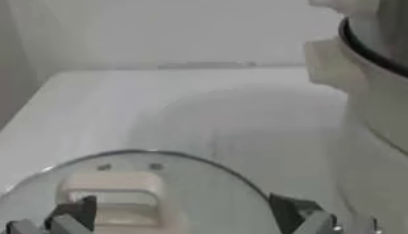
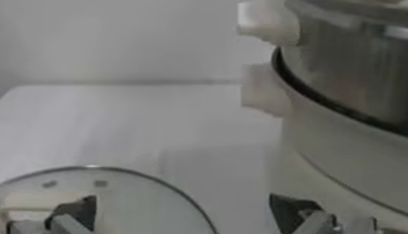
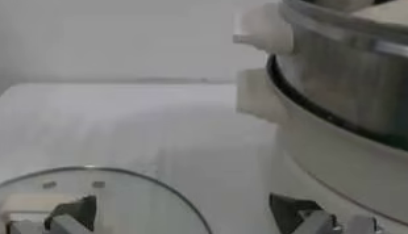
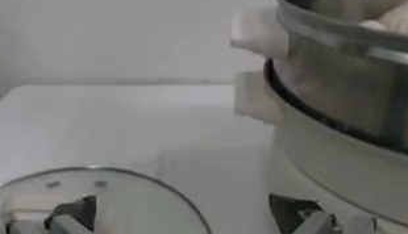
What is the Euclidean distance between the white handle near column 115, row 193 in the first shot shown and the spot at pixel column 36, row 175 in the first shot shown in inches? 5.7
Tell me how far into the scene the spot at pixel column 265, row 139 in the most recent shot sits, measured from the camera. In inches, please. 22.9
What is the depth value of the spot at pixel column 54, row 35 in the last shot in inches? 27.7
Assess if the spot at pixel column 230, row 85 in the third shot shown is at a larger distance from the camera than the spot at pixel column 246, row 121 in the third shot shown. yes
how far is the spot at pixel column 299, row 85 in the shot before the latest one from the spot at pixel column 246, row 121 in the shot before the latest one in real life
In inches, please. 11.1
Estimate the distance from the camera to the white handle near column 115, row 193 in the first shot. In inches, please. 13.8
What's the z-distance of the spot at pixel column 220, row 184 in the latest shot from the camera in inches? 19.5
